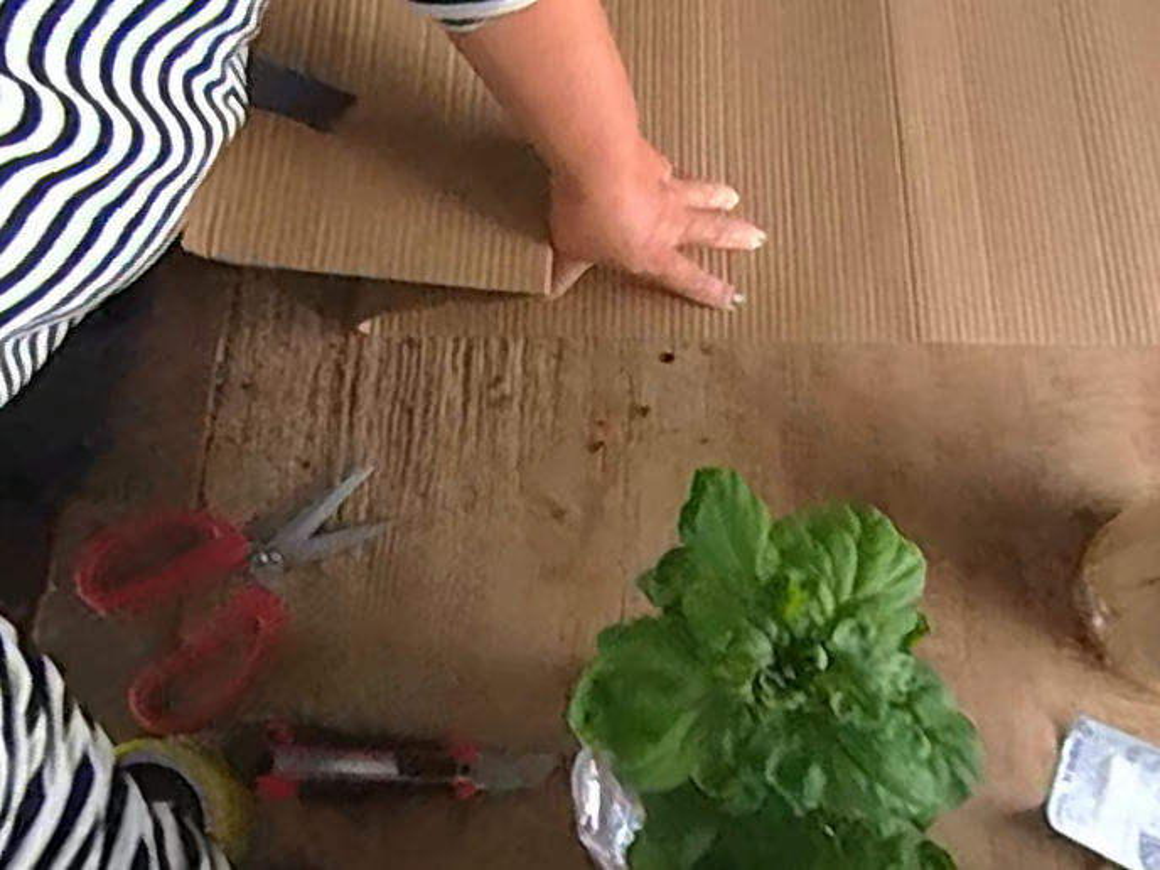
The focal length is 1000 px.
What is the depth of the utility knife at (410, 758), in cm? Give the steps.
Edge pixels: (224, 758), (561, 760)
True size parallel to the image plane: about 19.2 cm
Size in the image = sqrt((561 - 224)^2 + (760 - 758)^2) = 337 px
Depth = focal length * true size / size in the image = 1000 * 19.2 / 337 = 57.0 cm
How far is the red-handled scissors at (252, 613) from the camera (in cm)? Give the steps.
Edge pixels: (78, 597), (387, 521)
True size parallel to the image plane: about 19.4 cm
Size in the image = sqrt((387 - 78)^2 + (597 - 521)^2) = 318 px
Depth = focal length * true size / size in the image = 1000 * 19.4 / 318 = 61.0 cm
